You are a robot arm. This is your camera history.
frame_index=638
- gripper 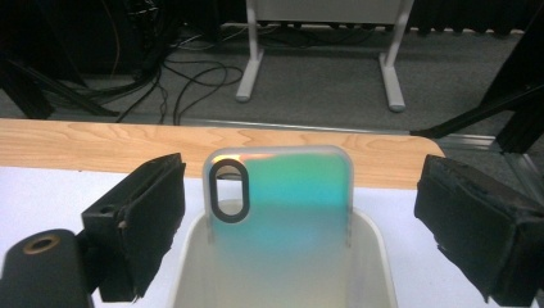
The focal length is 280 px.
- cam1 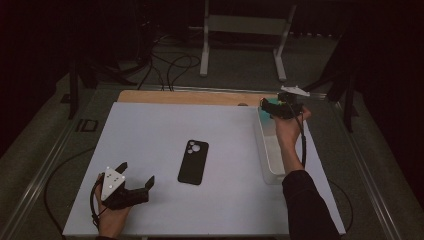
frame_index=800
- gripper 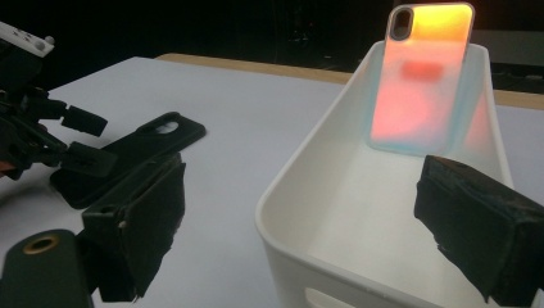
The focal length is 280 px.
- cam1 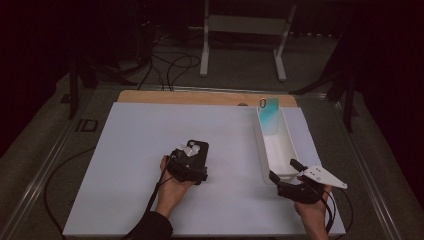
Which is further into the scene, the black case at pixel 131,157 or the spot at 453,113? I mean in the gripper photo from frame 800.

The black case at pixel 131,157

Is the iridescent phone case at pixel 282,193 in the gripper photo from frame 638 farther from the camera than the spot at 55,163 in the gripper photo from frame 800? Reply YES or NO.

NO

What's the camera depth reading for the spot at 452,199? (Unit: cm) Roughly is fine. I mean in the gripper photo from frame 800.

8 cm

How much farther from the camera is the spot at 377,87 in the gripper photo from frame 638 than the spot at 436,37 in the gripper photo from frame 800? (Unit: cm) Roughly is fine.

121 cm

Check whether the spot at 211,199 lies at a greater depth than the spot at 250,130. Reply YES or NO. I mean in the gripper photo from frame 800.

NO

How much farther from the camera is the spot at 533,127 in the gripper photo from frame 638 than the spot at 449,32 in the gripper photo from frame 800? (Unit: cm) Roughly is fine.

80 cm

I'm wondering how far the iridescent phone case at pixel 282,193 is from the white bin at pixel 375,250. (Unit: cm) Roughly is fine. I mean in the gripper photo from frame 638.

5 cm

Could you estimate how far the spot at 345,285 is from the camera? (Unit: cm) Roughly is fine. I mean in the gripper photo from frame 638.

16 cm

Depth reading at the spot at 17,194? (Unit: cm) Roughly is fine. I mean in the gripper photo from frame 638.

28 cm

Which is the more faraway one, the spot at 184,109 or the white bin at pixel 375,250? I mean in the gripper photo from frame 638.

The spot at 184,109

